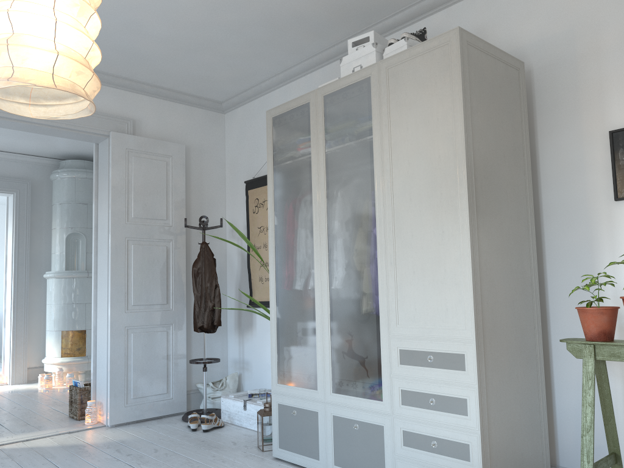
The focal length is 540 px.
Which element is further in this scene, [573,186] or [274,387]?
[274,387]

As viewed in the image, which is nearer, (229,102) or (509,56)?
(509,56)

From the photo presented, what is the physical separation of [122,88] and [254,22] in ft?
5.01

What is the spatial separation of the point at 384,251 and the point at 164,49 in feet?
8.02

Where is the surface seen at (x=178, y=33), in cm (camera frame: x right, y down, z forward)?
(-92, -146, 375)

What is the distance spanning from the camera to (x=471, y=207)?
238 cm

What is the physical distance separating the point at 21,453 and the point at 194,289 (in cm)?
164

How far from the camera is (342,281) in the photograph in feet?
17.0

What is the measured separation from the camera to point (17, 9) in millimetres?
1510

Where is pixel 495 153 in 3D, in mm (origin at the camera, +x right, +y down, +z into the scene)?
(869, -427, 2563)

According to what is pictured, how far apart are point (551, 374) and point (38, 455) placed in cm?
316

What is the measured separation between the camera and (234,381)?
15.6 feet

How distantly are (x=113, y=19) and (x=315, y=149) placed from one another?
1.67m

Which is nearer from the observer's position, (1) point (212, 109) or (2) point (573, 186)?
(2) point (573, 186)

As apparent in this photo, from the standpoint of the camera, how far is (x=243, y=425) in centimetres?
409

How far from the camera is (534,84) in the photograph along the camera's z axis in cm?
293

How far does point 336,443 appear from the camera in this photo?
9.52 feet

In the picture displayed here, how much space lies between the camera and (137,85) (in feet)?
15.0

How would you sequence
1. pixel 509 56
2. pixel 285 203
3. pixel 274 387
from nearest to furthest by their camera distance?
pixel 509 56
pixel 274 387
pixel 285 203

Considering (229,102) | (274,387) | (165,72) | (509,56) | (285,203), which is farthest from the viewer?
(285,203)

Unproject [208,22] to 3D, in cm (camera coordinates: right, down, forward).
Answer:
(-69, -148, 361)

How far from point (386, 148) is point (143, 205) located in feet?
8.29

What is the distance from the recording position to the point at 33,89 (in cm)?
178
